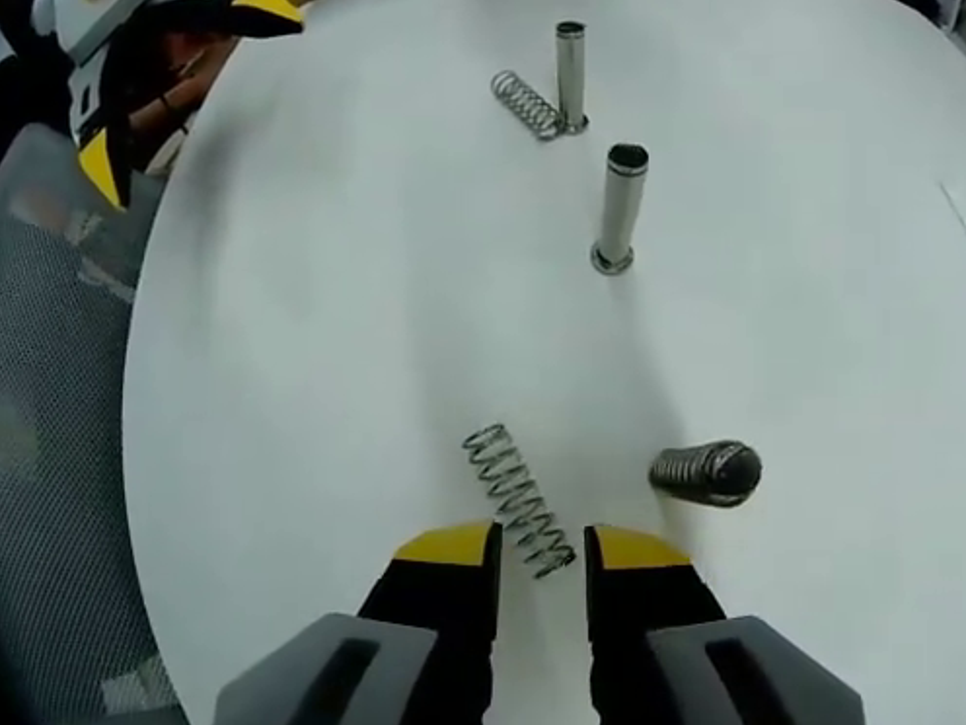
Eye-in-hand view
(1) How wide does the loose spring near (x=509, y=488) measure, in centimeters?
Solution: 1.7 cm
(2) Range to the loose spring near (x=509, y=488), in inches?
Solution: 5.3 in
